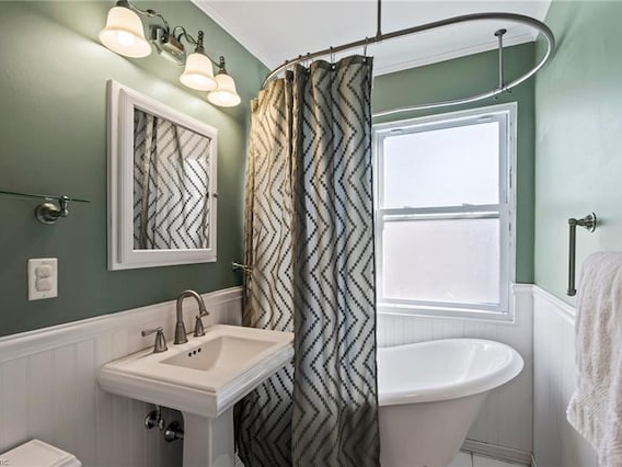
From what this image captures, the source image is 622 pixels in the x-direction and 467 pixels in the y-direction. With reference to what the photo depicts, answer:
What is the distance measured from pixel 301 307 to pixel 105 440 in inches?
36.0

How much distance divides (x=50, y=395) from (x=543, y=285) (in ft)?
7.48

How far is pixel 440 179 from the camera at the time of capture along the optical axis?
7.18 feet

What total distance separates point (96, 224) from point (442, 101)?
2.15 m

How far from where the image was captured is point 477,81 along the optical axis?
203 centimetres

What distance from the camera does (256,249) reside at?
1.77m

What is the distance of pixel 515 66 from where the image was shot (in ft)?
6.39

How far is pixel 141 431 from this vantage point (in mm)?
1370

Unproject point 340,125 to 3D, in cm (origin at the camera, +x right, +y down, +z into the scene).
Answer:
(14, -51, 145)

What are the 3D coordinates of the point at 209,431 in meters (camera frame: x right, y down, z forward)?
(-0.38, 0.75, 1.19)

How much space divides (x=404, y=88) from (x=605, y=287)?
1962 millimetres

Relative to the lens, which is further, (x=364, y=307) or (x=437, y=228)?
(x=437, y=228)

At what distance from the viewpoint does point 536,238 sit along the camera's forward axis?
6.04 feet

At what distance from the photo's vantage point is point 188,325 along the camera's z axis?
1.60 meters

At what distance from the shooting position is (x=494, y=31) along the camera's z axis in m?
1.85

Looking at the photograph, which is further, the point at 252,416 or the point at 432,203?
the point at 432,203

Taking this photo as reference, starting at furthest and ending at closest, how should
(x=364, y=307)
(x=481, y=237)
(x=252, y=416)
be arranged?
(x=481, y=237) → (x=252, y=416) → (x=364, y=307)

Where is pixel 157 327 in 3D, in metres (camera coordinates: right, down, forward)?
(-0.70, 0.43, 1.44)

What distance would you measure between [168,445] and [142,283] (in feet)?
2.59

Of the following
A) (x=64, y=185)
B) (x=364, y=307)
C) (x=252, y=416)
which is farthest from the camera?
(x=252, y=416)

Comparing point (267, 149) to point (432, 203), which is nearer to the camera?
point (267, 149)

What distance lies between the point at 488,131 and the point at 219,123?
176 centimetres

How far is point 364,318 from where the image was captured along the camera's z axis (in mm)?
1437
